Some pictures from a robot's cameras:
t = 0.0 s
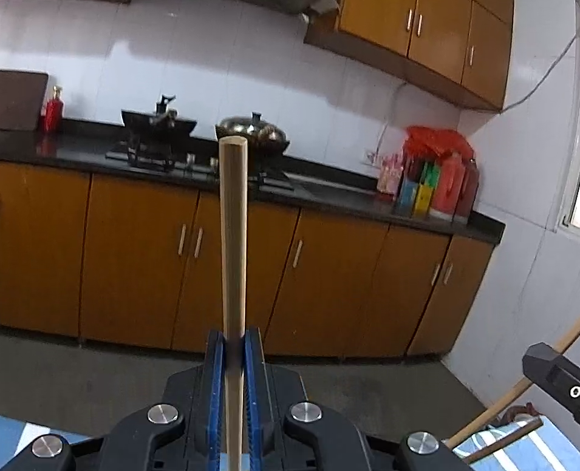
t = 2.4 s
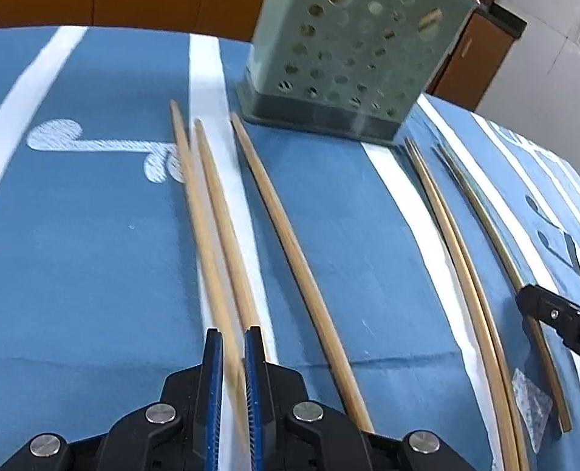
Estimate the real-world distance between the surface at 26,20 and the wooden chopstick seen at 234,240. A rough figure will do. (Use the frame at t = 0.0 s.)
6ft
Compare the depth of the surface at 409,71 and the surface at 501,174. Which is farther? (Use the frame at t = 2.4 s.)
the surface at 501,174
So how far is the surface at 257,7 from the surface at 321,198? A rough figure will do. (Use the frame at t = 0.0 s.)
3ft
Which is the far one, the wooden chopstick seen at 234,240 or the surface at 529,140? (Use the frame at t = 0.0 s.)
the surface at 529,140
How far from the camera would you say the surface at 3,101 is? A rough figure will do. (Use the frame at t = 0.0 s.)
4ft
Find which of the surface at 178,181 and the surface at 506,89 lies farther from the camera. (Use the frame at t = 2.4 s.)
the surface at 506,89
